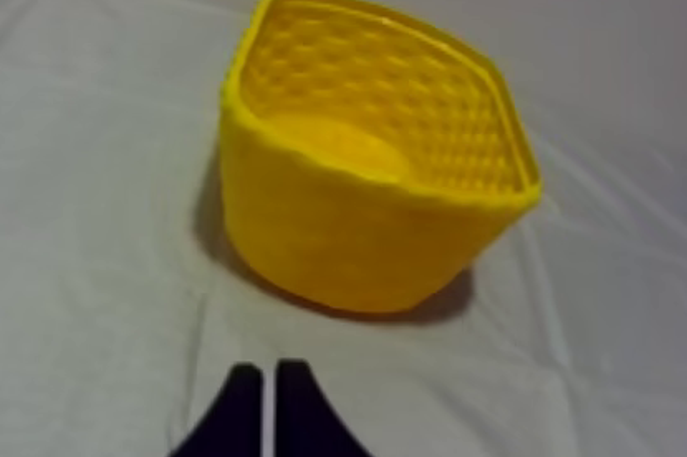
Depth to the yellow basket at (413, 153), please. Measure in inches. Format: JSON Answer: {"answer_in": 19.3}
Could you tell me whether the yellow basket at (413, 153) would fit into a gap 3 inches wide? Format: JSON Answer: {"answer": false}
